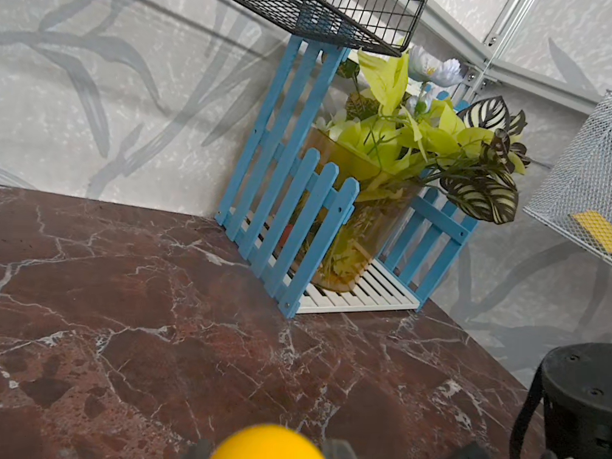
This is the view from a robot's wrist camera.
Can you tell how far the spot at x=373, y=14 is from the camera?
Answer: 62 centimetres
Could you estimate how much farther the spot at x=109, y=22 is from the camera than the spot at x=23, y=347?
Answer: 16 centimetres
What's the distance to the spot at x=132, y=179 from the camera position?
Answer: 54 centimetres
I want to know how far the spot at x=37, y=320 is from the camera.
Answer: 30 centimetres
